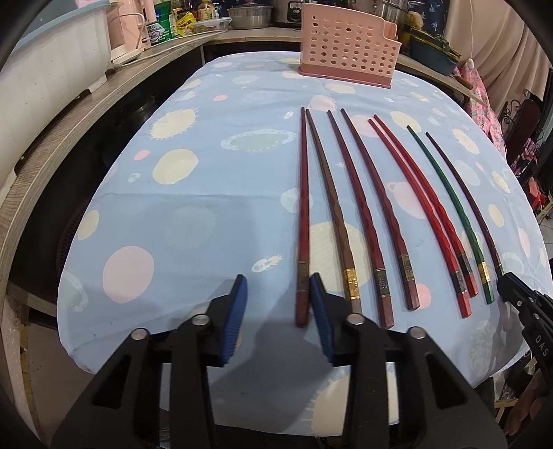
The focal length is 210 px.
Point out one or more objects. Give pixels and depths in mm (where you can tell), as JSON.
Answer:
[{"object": "brown chopstick", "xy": [332, 207], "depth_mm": 155}, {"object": "pink perforated holder", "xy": [347, 45]}]

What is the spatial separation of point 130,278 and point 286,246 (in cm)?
11.5

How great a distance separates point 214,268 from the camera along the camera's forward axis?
13.0 cm

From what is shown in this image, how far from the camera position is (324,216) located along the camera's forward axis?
6.00 inches

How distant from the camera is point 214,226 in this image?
0.481 feet

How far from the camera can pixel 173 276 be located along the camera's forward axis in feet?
0.414

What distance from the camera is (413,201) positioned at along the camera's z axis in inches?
6.35

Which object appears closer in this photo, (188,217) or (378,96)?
(188,217)

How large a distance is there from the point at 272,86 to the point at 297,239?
0.838 ft

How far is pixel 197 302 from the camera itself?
11.8cm

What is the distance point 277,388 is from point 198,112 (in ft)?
0.968

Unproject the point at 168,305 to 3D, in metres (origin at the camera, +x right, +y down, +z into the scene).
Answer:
(-0.069, 0.052, 0.115)

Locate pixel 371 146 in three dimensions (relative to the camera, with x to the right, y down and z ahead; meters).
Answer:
(0.100, -0.082, 0.199)

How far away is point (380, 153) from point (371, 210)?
8.1 cm

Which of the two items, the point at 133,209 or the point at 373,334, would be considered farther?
the point at 133,209

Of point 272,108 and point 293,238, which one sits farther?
point 272,108

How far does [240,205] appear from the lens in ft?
0.513

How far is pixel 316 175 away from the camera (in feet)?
0.568
